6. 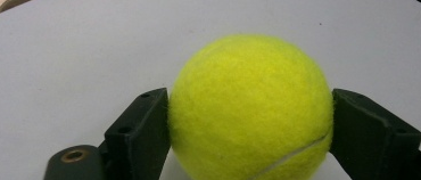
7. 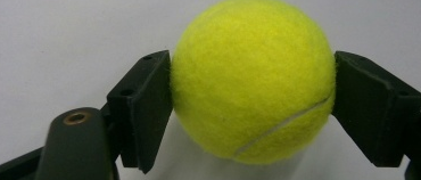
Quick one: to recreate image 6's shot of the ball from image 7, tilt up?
yes
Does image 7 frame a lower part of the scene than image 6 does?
yes
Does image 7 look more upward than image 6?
no
